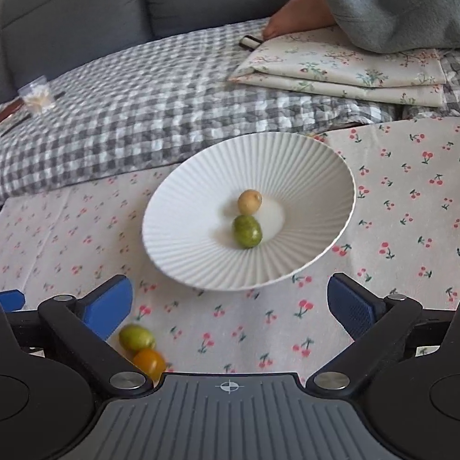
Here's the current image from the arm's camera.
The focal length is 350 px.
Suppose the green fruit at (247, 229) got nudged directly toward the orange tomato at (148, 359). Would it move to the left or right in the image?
Left.
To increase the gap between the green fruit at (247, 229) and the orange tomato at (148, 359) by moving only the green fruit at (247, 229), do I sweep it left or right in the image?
Right.
